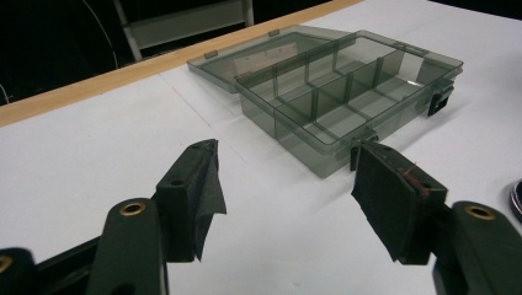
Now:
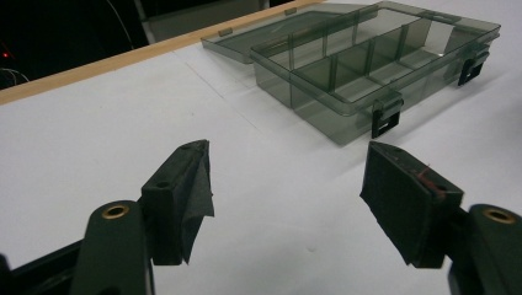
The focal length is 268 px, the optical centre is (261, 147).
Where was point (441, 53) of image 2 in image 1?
[412, 82]
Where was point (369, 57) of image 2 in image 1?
[348, 86]
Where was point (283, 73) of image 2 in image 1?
[268, 107]
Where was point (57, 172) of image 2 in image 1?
[48, 208]
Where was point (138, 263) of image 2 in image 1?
on the gripper
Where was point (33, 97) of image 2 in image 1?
[17, 124]
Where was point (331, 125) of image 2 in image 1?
[313, 160]
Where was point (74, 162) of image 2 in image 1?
[65, 197]
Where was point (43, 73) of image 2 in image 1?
[19, 78]
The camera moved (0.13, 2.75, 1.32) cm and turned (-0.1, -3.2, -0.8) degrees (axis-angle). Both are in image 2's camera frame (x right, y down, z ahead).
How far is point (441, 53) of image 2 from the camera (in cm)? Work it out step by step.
Match in image 1: (412, 82)
Lens distortion: small
Corrected for the turn = (412, 82) rotated by (0.1, 3.2, 0.8) degrees = (433, 82)
Parallax in y = 82 - 53 = 29 px
Pixels from centre = 82 - 147 = -65 px
Depth = (focal length * move down - pixels from centre * move ahead) / parallax = (268 * 2.75 - (-65) * 1.32) / 29 = (737 - (-85.8)) / 29 = 822.8 / 29 = 28.4 cm
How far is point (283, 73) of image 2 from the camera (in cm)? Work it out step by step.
Match in image 1: (268, 107)
Lens distortion: small
Corrected for the turn = (268, 107) rotated by (0.1, 3.2, 0.8) degrees = (284, 107)
Parallax in y = 107 - 73 = 34 px
Pixels from centre = 107 - 147 = -40 px
Depth = (focal length * move down - pixels from centre * move ahead) / parallax = (268 * 2.75 - (-40) * 1.32) / 34 = (737 - (-52.8)) / 34 = 789.8 / 34 = 23.2 cm
